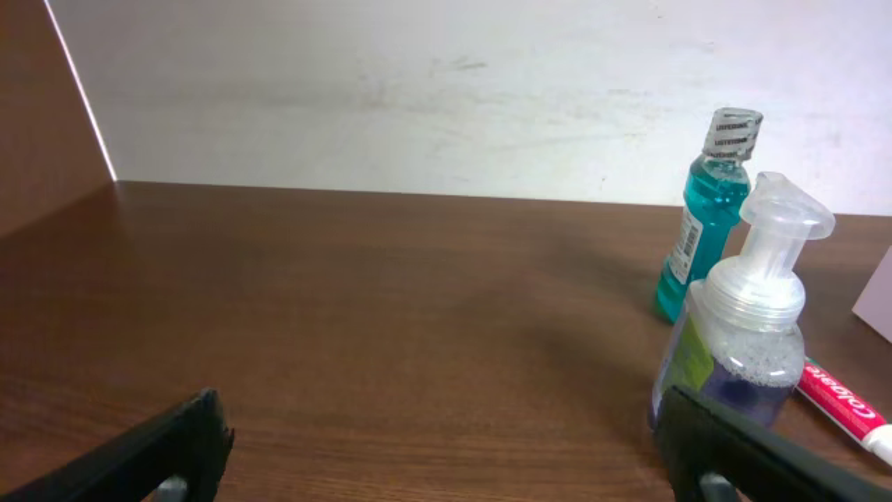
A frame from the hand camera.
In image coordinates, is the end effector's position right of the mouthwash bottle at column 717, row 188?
No.
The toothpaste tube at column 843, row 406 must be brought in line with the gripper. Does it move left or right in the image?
Left.
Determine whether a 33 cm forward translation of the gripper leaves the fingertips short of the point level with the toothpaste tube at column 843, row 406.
No.
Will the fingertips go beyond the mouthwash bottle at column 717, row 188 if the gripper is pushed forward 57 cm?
Yes.
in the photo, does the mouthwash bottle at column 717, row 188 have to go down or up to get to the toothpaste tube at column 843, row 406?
Down.
